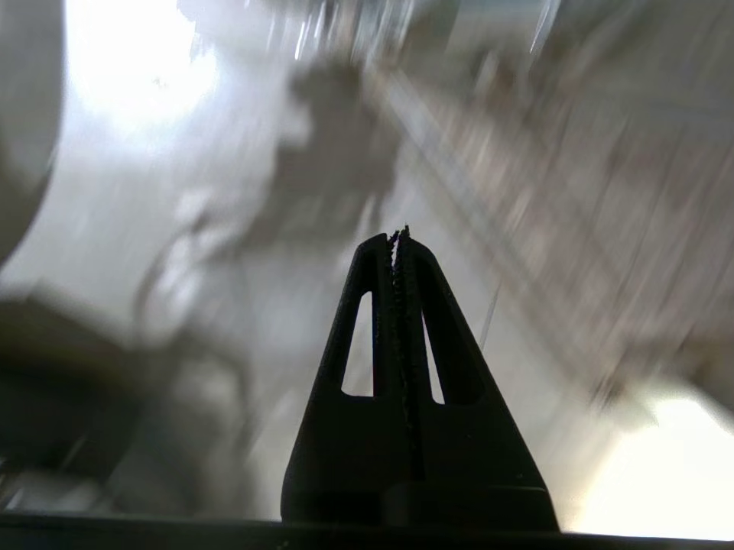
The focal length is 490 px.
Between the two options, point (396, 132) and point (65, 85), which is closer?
point (65, 85)

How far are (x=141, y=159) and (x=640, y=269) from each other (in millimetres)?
634

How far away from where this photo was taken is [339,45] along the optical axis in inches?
19.41

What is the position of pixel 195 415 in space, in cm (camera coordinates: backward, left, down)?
(-61.7, 21.8, 17.7)

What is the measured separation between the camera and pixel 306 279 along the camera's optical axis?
0.592m

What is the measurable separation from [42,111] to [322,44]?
276mm

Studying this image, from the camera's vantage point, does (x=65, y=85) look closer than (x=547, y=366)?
Yes

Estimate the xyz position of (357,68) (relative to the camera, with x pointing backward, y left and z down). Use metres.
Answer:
(-0.503, 0.011, -0.210)

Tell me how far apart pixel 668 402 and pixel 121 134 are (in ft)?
2.642

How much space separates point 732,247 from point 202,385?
2.420 feet

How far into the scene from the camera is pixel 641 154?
2.066 ft

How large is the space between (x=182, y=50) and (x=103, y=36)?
2.74 inches

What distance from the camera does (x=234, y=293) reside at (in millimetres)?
577

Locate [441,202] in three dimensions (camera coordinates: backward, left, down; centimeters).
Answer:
(-59.2, -8.7, -8.7)

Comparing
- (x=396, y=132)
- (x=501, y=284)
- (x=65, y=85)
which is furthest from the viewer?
(x=501, y=284)

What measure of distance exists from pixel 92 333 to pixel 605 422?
2.338ft

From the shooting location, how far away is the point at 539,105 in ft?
1.862

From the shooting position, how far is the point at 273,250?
56.7 cm

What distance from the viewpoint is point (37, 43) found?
1.413 ft

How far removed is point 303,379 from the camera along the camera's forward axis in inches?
25.22

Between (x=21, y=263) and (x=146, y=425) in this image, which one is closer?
(x=21, y=263)

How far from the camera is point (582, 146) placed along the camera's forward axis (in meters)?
0.604

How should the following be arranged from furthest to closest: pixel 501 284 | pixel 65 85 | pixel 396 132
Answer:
pixel 501 284, pixel 396 132, pixel 65 85
